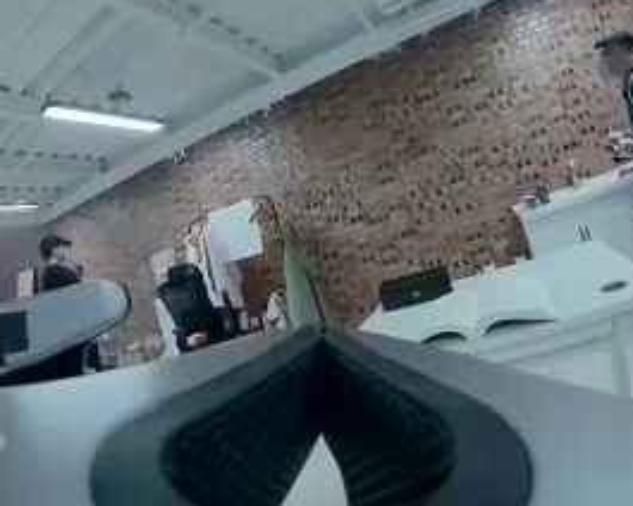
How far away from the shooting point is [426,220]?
9.164 feet

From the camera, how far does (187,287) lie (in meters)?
3.123

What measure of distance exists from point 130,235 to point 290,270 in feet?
8.769

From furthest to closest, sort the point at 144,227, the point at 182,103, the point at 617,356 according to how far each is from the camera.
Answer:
the point at 144,227
the point at 182,103
the point at 617,356

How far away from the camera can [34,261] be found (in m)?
5.421

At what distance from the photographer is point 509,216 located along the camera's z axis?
2513 mm

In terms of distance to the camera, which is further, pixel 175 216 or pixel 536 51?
pixel 175 216

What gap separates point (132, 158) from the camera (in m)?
4.178

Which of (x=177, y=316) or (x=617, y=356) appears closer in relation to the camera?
(x=617, y=356)

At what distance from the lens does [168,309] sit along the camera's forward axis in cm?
301.0

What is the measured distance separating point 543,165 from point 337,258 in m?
1.824

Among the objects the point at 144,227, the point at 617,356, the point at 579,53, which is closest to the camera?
the point at 617,356

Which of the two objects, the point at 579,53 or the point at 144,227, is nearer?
the point at 579,53

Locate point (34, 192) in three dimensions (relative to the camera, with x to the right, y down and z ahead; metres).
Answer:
(-4.214, -0.683, 4.607)

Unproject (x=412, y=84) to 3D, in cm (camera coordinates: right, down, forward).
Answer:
(78.3, -133.4, 262.6)

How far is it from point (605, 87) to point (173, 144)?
4.202 meters

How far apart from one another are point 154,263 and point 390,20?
3478 millimetres

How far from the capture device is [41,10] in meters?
1.607

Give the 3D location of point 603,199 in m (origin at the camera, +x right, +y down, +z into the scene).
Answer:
(1.775, -0.239, 1.876)

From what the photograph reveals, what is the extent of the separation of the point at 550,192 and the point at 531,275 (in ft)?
5.864

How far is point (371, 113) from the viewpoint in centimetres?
281.7

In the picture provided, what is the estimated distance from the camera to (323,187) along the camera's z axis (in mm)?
3127

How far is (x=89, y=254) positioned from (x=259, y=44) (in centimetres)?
401.8
